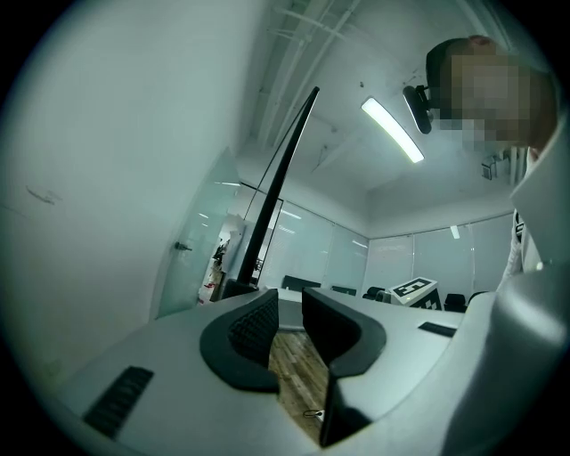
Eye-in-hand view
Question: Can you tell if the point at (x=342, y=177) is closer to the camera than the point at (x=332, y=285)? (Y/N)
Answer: N

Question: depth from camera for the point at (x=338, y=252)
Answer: about 2.61m

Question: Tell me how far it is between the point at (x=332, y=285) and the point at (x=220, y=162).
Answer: about 2.80m

